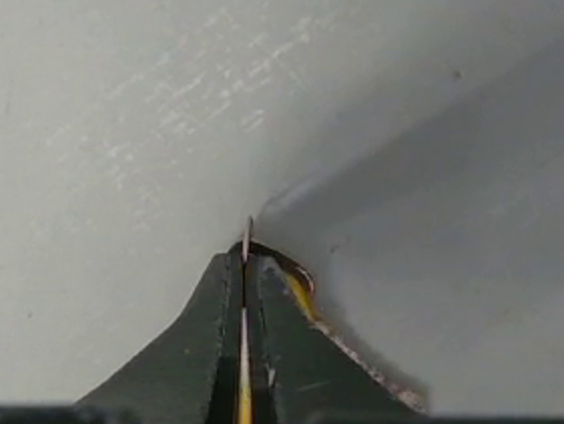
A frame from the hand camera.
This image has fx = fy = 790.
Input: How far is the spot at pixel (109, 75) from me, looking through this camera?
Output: 157 mm
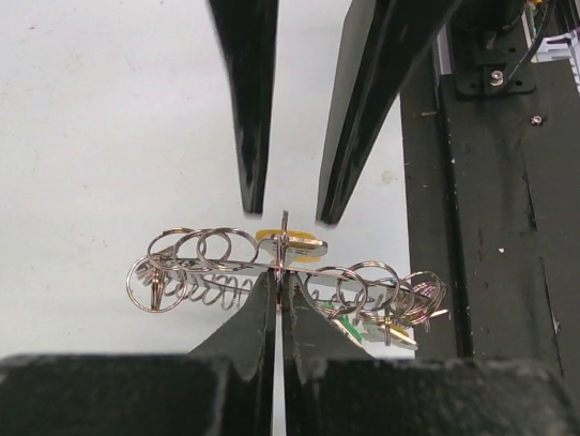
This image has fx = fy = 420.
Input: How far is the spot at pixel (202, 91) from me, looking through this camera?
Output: 462 mm
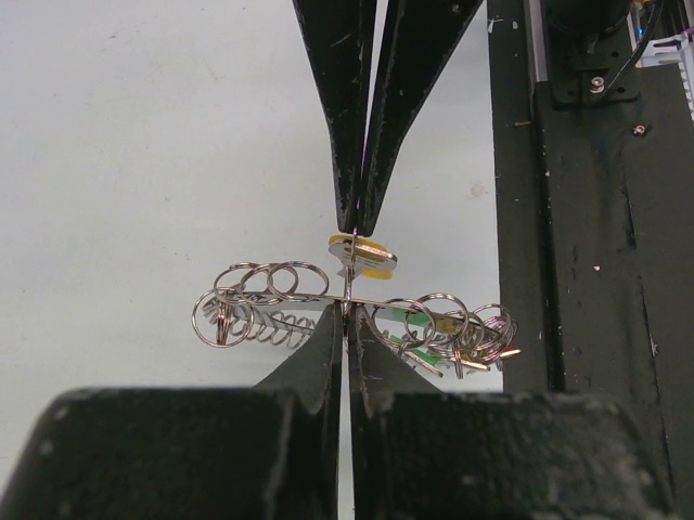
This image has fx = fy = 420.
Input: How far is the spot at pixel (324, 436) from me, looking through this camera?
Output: 47 mm
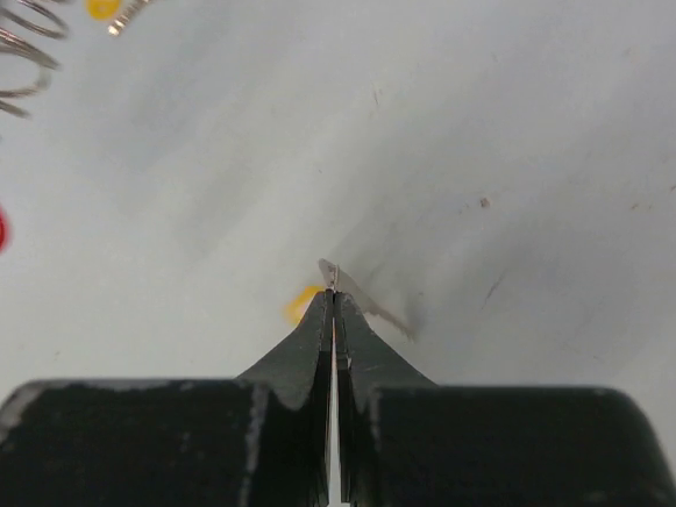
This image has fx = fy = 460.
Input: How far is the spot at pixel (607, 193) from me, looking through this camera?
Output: 183 mm
